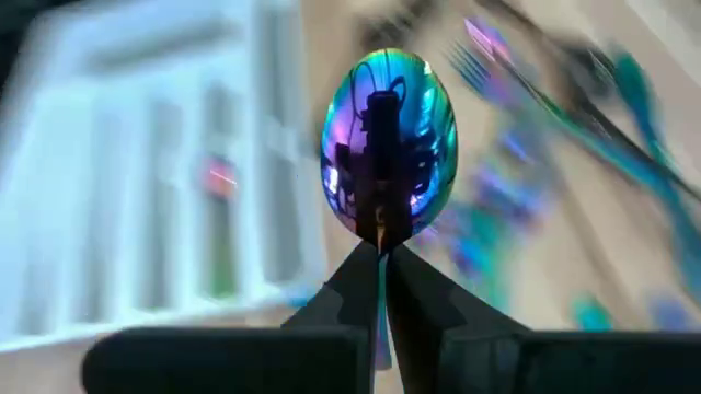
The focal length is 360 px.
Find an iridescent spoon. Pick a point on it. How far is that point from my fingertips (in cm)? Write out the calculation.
Where the fingertips would meet: at (382, 257), depth ≈ 10.9 cm
Iridescent spoon: at (388, 137), depth ≈ 8.7 cm
Forward = object depth - fingertip depth = 8.7 - 10.9 = -2.2 cm
Right of the fingertips ≈ -0.1 cm
Down from the fingertips ≈ -3.3 cm
Total distance = sqrt(forward^2 + right^2 + down^2) = sqrt((-2.2)^2 + (-0.1)^2 + (-3.3)^2) = 4.0 cm
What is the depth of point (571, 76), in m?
0.315
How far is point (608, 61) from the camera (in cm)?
31.1
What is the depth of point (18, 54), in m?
0.464
